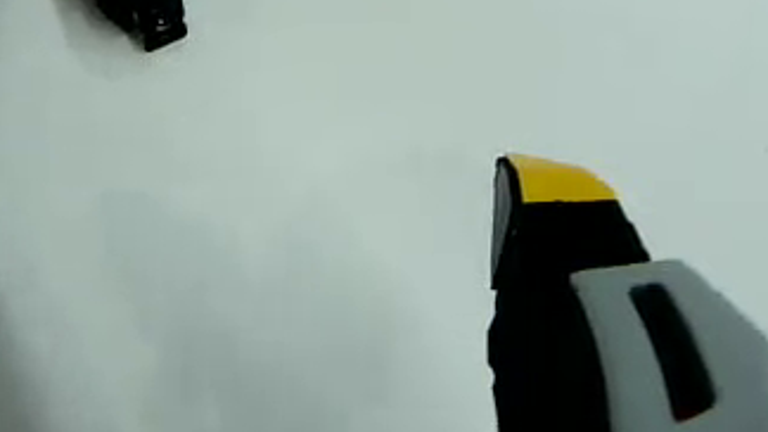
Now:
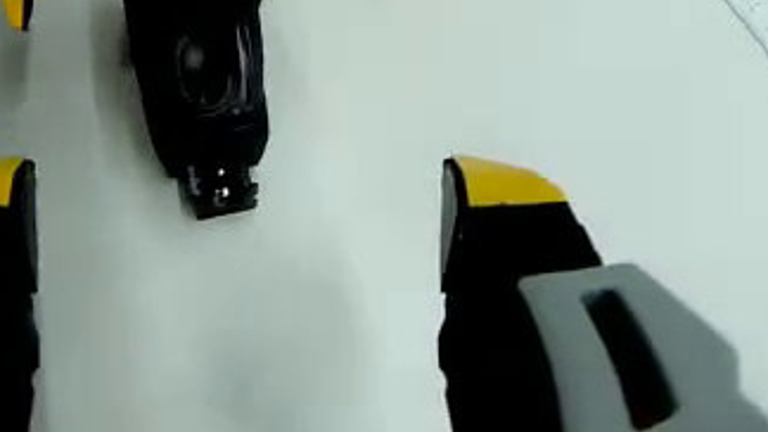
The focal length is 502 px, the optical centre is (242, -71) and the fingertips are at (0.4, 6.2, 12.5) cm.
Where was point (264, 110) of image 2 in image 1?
out of view
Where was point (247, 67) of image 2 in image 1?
out of view
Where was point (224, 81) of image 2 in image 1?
out of view
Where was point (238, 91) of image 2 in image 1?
out of view
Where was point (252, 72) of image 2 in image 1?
out of view
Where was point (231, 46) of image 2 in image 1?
out of view
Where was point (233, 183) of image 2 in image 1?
[168, 13]
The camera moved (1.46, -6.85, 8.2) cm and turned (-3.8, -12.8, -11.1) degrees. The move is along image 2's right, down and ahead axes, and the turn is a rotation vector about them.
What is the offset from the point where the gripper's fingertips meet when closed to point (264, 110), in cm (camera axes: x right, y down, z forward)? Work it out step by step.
Same point in image 1: out of view, so can't triangulate
Depth ≈ 16.8 cm
Right of the camera ≈ 0.7 cm
Down from the camera ≈ 6.4 cm
From the fingertips = (right, down, depth) - fingertips = (0.7, 6.4, 16.8) - (0.4, 6.2, 12.5) = (0.3, 0.2, 4.3) cm
Is that point where the fingertips would close? no
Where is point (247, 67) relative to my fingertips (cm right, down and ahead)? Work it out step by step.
Same point in image 1: out of view, so can't triangulate
Depth ≈ 15.4 cm
Right of the camera ≈ 0.1 cm
Down from the camera ≈ 4.4 cm
From the fingertips = (right, down, depth) - fingertips = (0.1, 4.4, 15.4) - (0.4, 6.2, 12.5) = (-0.3, -1.8, 2.9) cm
Is that point where the fingertips would close? no
